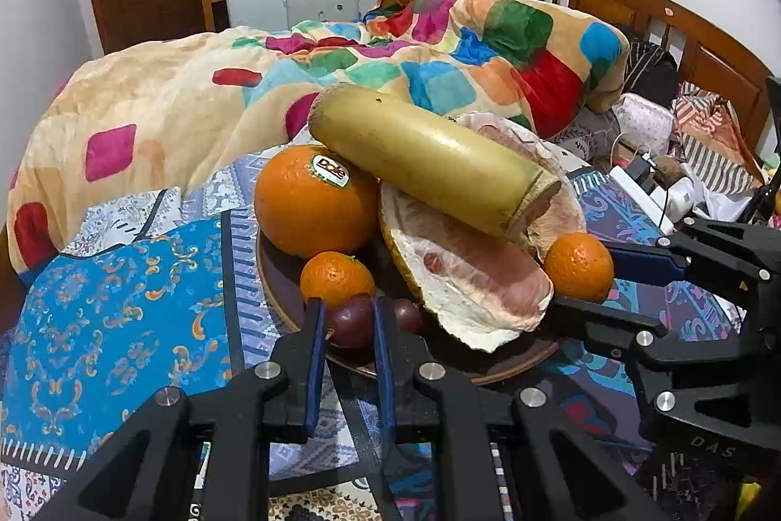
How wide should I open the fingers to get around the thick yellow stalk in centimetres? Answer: 3.5
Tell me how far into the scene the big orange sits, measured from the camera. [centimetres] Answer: 14.1
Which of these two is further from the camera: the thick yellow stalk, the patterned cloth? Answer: patterned cloth
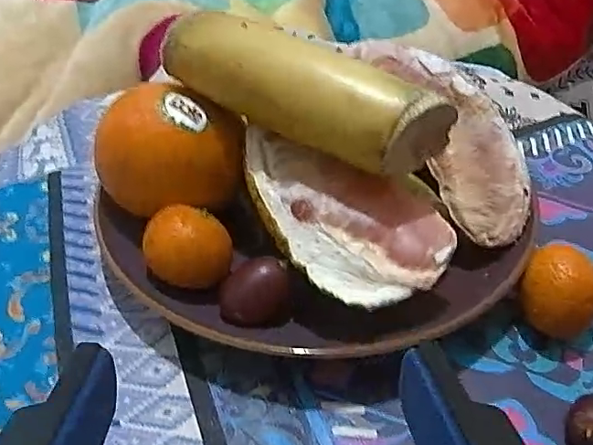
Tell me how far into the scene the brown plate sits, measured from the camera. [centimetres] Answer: 18.2
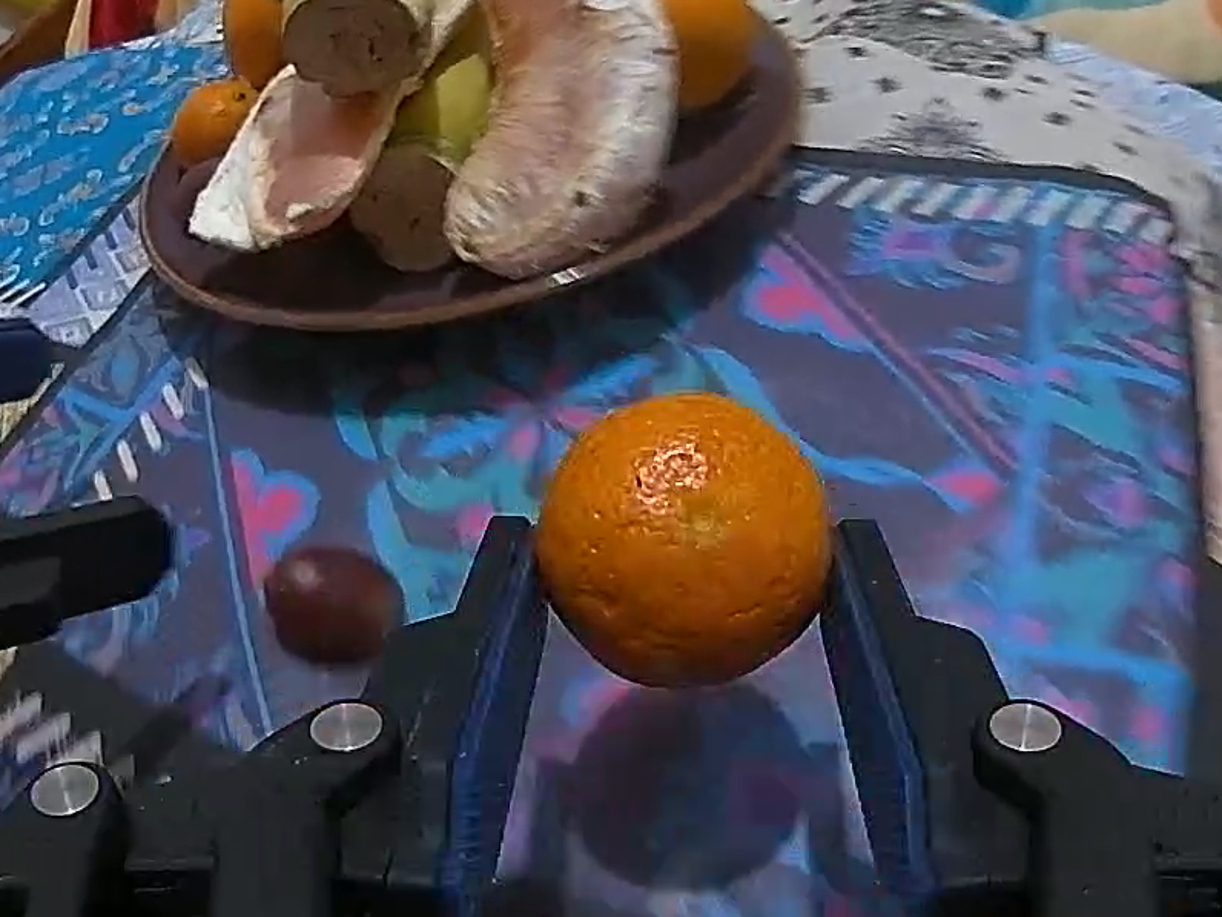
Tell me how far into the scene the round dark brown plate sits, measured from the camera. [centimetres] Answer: 20.8
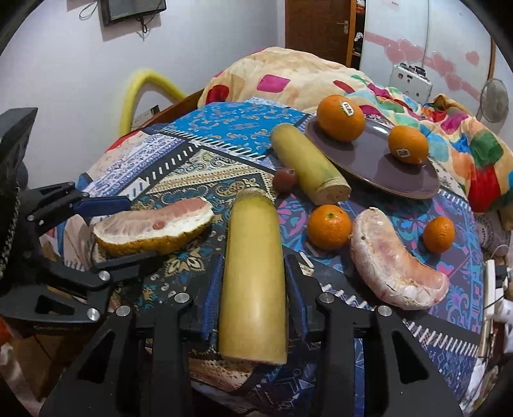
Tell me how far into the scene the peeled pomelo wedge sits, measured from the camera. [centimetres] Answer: 10.3
